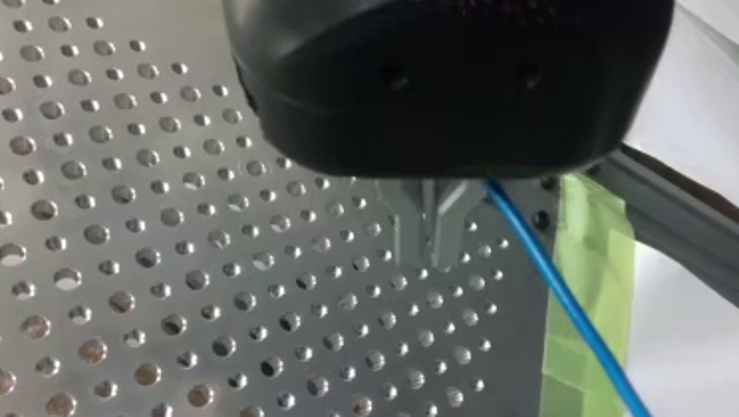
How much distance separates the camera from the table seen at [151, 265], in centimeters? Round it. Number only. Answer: 24
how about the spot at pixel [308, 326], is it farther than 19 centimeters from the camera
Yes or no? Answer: yes
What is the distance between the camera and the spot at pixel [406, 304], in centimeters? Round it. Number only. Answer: 27
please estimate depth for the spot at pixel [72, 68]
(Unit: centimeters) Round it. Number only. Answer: 26
